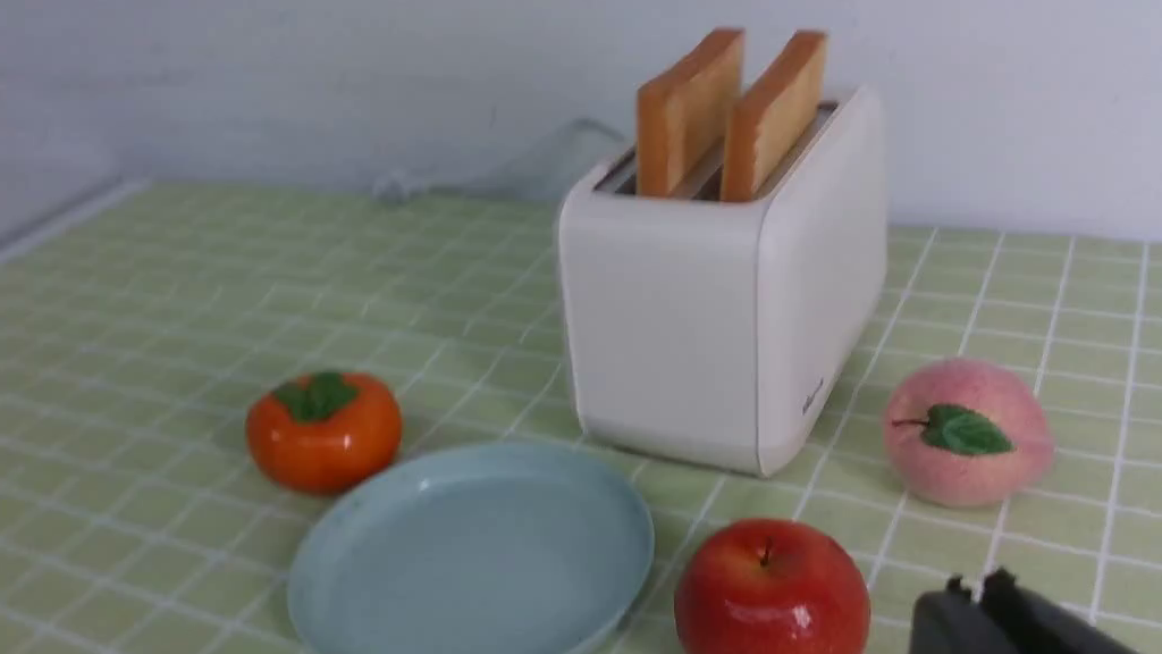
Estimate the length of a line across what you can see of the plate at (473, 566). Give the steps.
Actual size ≈ 18.7 cm
Edges: (288, 602), (653, 542)
Apparent size = √((653 − 288)² + (602 − 542)²) = 370 px
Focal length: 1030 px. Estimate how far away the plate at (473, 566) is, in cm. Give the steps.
Depth = focal length × actual size ÷ apparent size = 1030 × 18.7 ÷ 370 = 52.1 cm
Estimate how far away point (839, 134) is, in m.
0.543
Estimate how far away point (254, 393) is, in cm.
72.9
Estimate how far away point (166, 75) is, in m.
1.123
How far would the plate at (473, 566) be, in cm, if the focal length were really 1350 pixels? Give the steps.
Depth = focal length × actual size ÷ apparent size = 1350 × 18.7 ÷ 370 = 68.2 cm
